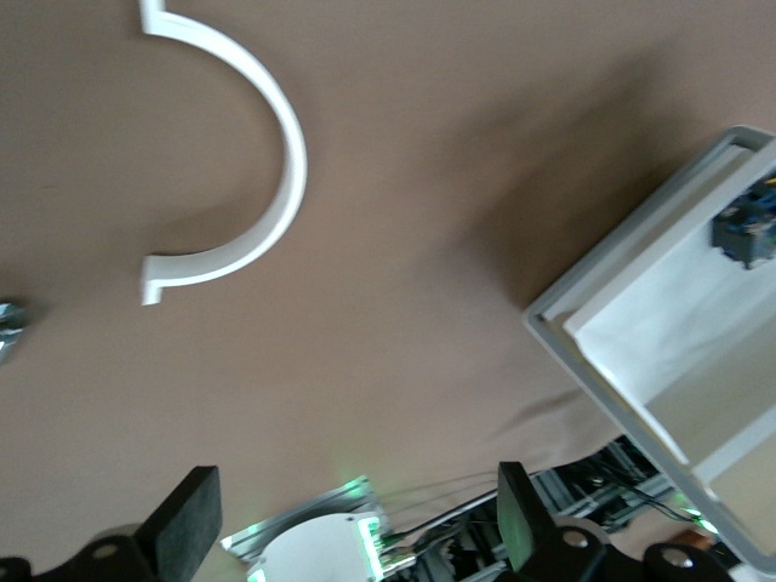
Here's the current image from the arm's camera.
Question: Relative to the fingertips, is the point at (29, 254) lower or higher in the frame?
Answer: Higher.

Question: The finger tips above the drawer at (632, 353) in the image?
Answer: No.

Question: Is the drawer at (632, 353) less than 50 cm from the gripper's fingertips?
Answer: Yes.

